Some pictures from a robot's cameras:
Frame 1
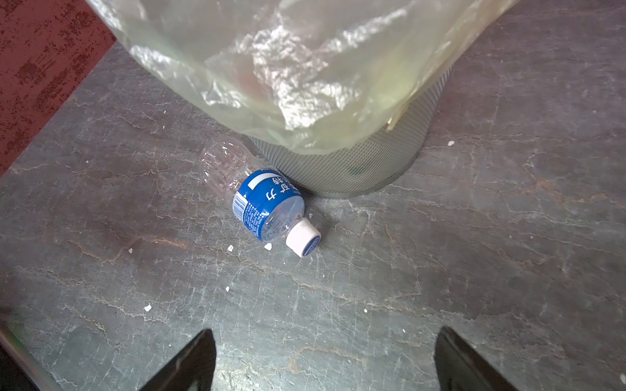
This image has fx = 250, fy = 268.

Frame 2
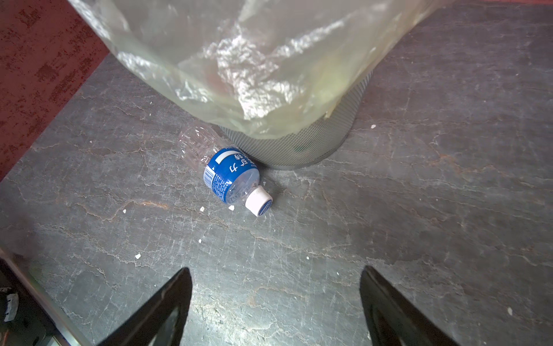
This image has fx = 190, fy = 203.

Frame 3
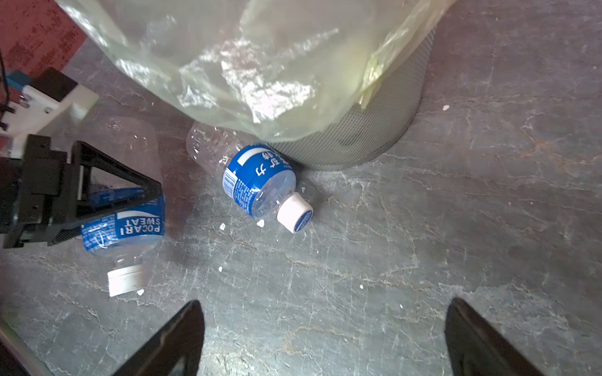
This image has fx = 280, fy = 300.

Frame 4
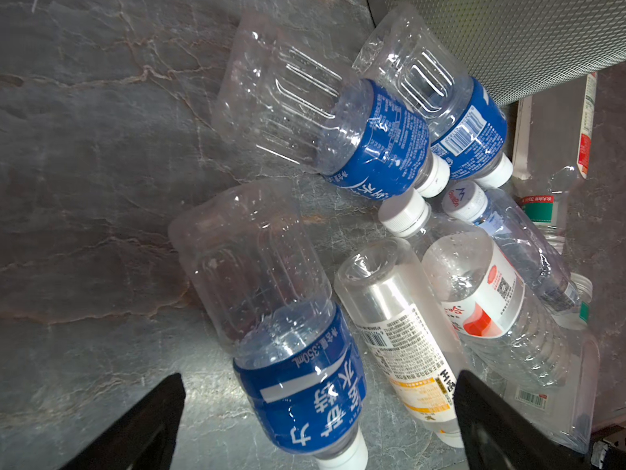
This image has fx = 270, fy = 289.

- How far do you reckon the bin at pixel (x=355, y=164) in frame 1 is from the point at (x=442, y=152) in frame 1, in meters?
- ~0.13m
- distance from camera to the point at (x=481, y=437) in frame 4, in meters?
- ~0.08m
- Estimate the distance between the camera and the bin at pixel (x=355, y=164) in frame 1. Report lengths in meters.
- ~0.23m
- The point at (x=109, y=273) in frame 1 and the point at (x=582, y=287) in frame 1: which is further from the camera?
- the point at (x=109, y=273) in frame 1
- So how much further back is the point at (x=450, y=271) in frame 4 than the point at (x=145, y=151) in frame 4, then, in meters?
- ~0.03m
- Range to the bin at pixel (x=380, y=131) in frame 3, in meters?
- ~0.26m
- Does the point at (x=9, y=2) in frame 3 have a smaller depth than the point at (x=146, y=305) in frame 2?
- no
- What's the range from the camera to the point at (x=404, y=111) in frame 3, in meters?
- ~0.27m
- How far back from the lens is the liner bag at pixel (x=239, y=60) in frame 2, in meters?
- ~0.08m
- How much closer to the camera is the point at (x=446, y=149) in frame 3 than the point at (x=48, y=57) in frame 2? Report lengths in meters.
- 0.18m
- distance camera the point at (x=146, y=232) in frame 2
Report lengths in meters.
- ~0.31m
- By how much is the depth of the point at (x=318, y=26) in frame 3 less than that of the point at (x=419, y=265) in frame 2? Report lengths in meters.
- 0.14m
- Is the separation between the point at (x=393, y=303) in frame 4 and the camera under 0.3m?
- yes
